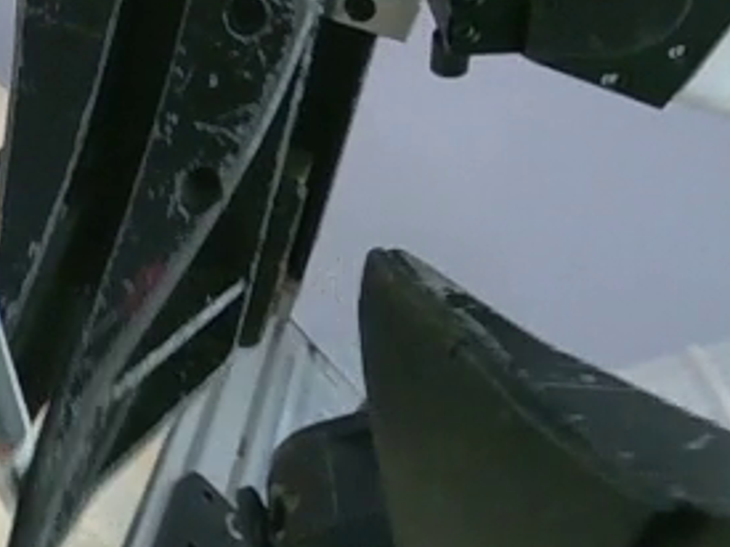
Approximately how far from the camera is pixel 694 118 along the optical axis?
72.7cm

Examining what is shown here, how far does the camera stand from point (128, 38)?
0.690 ft

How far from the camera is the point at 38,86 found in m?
0.210

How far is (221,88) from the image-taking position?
0.206 meters

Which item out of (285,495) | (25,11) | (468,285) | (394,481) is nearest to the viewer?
(394,481)

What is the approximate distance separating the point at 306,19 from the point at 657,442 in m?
0.122

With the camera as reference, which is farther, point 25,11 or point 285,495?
point 285,495

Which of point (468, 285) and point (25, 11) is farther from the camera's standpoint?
point (468, 285)

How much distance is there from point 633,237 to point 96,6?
1.969 feet

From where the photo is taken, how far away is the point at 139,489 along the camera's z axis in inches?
22.67

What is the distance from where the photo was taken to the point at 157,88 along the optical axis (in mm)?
214

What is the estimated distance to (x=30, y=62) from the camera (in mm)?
210

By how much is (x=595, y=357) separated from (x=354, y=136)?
8.38 inches

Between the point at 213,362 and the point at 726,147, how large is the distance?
546mm

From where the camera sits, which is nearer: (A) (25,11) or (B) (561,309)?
(A) (25,11)

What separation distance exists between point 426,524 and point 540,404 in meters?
0.031

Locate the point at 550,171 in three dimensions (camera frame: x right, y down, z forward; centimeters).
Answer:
(10.9, -6.4, 74.8)

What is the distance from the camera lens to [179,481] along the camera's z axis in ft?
1.940

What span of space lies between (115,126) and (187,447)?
0.427 metres

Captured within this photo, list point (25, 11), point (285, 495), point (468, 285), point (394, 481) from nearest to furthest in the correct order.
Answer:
point (394, 481) < point (25, 11) < point (285, 495) < point (468, 285)

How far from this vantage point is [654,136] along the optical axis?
734 millimetres

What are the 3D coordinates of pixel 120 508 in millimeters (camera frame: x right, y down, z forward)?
(-118, 113, 556)

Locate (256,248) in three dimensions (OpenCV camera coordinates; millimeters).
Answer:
(-23, -5, 241)
